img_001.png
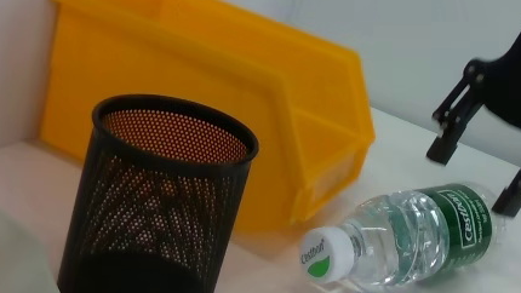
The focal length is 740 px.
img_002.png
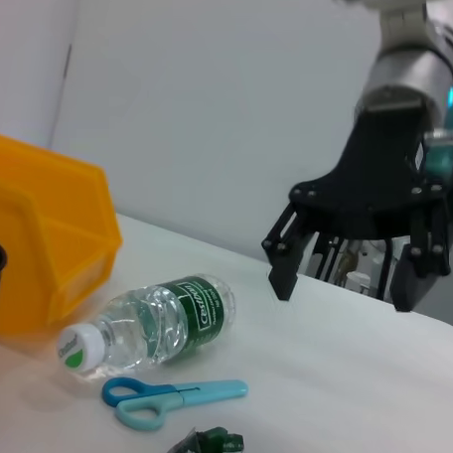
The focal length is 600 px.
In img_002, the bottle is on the left.
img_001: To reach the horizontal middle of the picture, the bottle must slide left.
